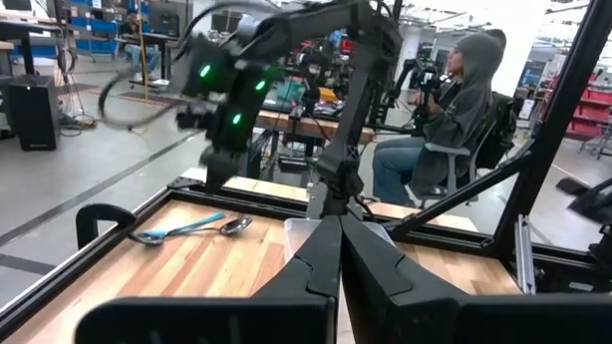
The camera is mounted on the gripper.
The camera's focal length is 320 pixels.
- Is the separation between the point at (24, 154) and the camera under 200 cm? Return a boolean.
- False
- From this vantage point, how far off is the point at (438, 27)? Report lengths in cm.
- 463 cm.
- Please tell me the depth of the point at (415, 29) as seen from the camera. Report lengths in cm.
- 465 cm.
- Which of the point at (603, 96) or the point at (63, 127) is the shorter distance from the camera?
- The point at (63, 127).
